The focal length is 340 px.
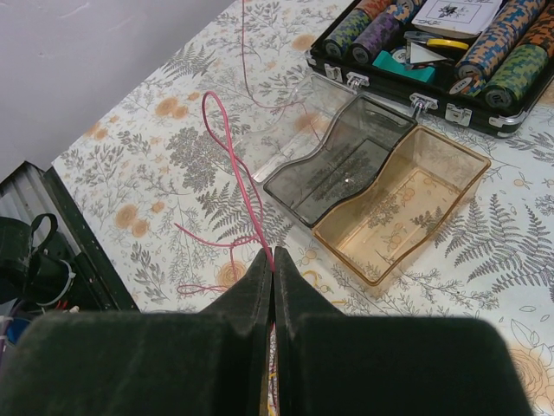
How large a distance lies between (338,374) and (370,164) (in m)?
0.410

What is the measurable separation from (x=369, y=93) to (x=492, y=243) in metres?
0.253

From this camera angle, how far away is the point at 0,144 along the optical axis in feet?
2.029

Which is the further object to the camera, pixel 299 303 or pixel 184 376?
pixel 299 303

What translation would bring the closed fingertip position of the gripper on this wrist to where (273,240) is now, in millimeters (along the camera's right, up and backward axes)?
(-4, -15, -264)

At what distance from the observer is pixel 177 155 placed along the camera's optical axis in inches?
21.23

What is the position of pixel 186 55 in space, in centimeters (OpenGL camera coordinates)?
(-18.0, 31.0, -66.9)

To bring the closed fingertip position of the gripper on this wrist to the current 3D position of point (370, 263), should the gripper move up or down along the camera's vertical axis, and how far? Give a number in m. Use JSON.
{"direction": "down", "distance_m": 0.036}

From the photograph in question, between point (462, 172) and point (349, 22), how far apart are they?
0.286m

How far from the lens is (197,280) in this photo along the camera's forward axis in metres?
0.420

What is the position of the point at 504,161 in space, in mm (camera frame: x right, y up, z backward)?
(248, 55, -368)

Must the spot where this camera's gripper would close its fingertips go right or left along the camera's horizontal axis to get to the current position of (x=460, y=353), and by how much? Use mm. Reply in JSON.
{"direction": "right", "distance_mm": 19}

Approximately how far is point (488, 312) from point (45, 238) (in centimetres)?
58.7

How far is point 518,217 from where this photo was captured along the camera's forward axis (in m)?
0.336

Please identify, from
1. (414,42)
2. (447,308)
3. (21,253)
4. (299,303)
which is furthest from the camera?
(414,42)

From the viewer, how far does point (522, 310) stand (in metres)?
0.300

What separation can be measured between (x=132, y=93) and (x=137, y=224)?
0.318 meters

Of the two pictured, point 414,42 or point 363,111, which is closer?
point 363,111

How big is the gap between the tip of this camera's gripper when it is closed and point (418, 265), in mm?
248

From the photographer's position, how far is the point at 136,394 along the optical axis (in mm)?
29

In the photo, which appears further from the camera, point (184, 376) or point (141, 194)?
point (141, 194)

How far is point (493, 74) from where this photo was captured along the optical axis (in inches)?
15.36

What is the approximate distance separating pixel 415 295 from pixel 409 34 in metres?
0.341

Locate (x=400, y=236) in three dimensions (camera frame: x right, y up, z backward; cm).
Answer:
(13.2, -2.6, -36.5)

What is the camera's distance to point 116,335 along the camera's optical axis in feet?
0.107

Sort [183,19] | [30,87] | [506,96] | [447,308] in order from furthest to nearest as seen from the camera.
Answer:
[183,19]
[30,87]
[506,96]
[447,308]

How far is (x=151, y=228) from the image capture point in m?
0.485
